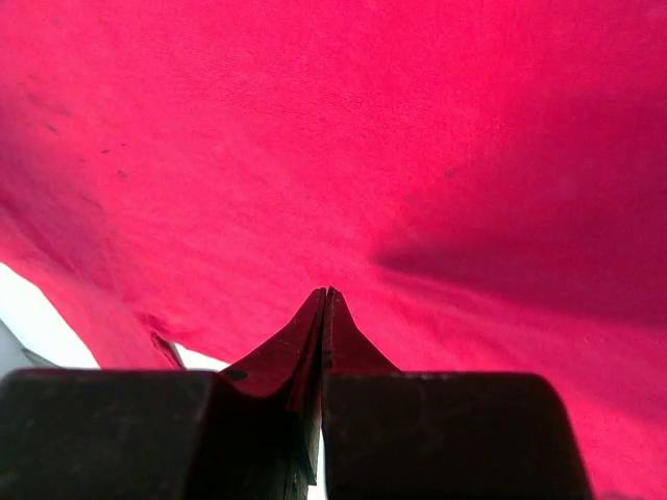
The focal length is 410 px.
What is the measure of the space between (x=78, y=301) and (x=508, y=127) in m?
0.404

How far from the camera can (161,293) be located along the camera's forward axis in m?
0.277

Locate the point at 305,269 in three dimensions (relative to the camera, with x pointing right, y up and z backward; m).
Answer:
(-0.016, -0.010, -0.185)

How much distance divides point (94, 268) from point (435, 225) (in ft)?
0.928

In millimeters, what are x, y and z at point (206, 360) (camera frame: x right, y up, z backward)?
(-99, -83, -301)

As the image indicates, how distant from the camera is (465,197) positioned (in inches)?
4.99

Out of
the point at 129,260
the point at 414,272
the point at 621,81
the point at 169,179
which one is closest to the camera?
the point at 621,81

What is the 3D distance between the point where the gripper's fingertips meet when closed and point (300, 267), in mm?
40

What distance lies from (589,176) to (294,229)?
109mm

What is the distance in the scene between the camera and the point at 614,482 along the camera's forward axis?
0.537 ft

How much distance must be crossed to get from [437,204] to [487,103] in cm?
3.6

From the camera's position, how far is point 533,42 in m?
0.096

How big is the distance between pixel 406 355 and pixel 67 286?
0.337 m

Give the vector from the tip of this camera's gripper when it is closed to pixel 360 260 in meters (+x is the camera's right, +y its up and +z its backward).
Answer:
(0.013, 0.013, -0.016)

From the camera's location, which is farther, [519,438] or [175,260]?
[175,260]

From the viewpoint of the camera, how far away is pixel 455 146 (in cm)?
11.9

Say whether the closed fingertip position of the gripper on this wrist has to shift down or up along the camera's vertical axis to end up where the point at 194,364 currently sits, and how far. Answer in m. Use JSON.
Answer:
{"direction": "down", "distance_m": 0.073}

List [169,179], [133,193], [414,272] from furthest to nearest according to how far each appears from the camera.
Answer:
[133,193]
[169,179]
[414,272]

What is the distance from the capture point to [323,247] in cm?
17.1

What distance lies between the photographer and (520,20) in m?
0.095

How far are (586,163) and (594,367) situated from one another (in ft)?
0.245

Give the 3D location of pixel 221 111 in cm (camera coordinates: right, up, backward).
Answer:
(-4.6, 5.2, -15.7)

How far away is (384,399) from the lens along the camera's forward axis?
3.2cm

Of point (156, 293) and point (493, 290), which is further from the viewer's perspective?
point (156, 293)

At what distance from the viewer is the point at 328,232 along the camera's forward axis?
164mm

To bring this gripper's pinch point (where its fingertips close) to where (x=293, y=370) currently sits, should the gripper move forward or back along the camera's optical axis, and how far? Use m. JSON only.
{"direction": "back", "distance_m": 0.072}

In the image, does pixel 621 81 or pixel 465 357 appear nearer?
pixel 621 81
